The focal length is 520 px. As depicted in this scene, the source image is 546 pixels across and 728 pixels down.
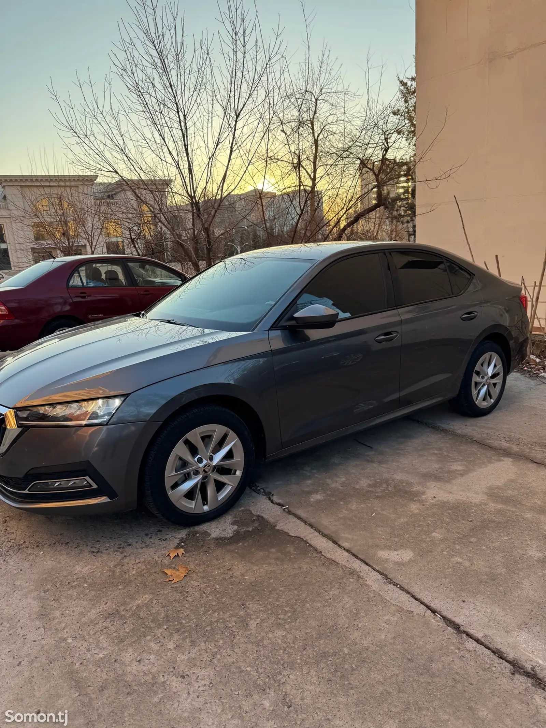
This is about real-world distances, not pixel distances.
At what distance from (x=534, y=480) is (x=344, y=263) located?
1.97m

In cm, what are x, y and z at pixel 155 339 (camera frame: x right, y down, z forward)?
(-75, -16, 332)

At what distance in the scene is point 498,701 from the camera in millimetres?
1879

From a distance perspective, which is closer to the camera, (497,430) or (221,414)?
(221,414)

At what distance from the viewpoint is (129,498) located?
282cm

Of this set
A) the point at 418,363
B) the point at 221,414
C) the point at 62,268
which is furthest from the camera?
the point at 62,268

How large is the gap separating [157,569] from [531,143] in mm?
8048

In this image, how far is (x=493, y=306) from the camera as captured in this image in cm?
461

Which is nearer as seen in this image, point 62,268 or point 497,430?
point 497,430

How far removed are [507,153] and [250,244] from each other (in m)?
4.58

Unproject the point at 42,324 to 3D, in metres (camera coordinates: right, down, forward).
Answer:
(-3.10, -0.53, 7.04)

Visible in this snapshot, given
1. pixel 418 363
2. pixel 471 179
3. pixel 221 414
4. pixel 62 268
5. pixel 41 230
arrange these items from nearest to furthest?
1. pixel 221 414
2. pixel 418 363
3. pixel 62 268
4. pixel 471 179
5. pixel 41 230

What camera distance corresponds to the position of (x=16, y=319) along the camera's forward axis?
6828mm

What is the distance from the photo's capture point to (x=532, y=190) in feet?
26.0

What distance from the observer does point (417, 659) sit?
2074mm

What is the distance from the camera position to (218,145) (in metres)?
8.51

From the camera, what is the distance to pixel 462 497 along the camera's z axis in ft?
10.8

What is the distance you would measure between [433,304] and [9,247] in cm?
5388

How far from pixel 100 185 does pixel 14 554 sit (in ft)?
31.8

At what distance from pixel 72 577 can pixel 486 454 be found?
116 inches

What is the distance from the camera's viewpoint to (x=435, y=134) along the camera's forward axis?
915cm

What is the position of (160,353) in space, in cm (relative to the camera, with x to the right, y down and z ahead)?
(-65, -6, 301)

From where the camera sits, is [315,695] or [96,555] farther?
[96,555]
